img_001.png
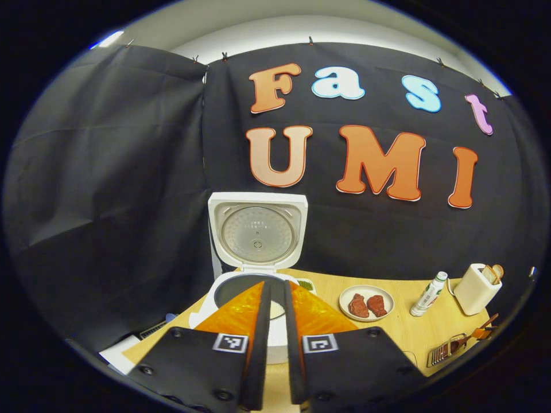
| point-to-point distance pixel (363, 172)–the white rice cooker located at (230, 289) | 64.2 cm |
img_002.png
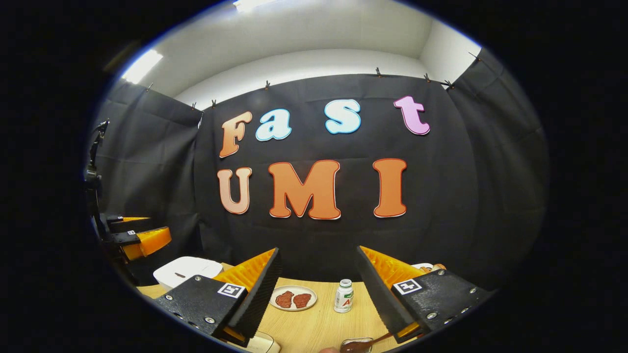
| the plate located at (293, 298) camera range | 46.3 cm |
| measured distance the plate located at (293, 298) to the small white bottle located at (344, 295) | 26.0 cm |
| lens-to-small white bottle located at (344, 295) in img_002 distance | 34.9 cm |
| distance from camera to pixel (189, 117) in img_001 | 80.2 cm |
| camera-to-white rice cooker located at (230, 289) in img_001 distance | 45.0 cm |
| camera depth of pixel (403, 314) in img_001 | 38.9 cm |
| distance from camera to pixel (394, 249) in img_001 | 62.9 cm |
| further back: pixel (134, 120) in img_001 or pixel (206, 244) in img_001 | pixel (206, 244) in img_001 |
